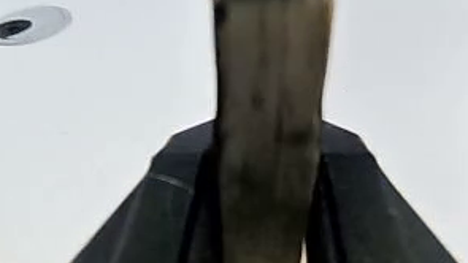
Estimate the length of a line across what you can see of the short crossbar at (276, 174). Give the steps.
True span ≈ 1.4 cm
Endpoints: (218, 174), (316, 174)
Span in the image = 316 − 218 = 98 px
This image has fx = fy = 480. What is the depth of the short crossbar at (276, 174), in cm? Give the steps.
Depth = focal length × true span ÷ span in the image = 480 × 1.4 ÷ 98 = 6.9 cm
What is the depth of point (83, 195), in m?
0.21
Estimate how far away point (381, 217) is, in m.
0.07
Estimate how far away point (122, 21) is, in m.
0.34
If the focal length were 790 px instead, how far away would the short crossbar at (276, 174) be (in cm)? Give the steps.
Depth = focal length × true span ÷ span in the image = 790 × 1.4 ÷ 98 = 11.3 cm
